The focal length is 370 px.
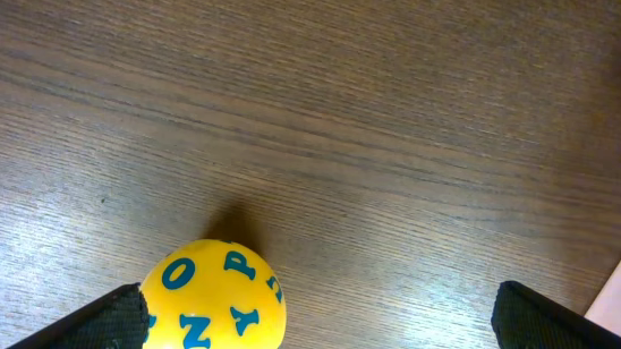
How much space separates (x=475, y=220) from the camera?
0.19 meters

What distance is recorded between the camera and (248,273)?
0.15 metres

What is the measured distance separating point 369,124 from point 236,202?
76 millimetres

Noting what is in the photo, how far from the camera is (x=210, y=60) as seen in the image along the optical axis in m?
0.16

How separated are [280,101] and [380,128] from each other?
0.05 metres

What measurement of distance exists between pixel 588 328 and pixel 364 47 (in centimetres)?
13.0

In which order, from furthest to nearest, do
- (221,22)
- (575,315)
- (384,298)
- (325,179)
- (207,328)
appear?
(384,298) > (325,179) > (221,22) > (207,328) > (575,315)

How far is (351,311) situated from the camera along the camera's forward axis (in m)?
0.21

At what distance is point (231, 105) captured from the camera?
17.0cm

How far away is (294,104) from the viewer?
169 mm

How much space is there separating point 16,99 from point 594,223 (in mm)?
290

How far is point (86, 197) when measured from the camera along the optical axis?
18.7 cm

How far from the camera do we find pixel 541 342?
75 millimetres

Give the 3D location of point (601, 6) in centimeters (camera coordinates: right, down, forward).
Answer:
(12.5, -7.2, 15.2)

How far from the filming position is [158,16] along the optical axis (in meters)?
0.16

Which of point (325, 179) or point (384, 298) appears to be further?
point (384, 298)

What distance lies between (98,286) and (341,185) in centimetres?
14.5

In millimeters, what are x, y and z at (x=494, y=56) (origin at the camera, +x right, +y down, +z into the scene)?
(82, -53, 160)

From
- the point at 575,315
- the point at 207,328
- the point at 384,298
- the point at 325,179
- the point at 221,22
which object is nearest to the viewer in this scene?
the point at 575,315

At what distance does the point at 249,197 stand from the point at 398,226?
0.252ft

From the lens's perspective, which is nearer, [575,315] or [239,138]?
[575,315]

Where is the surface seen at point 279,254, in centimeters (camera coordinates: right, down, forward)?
(-1.6, 4.2, 19.5)
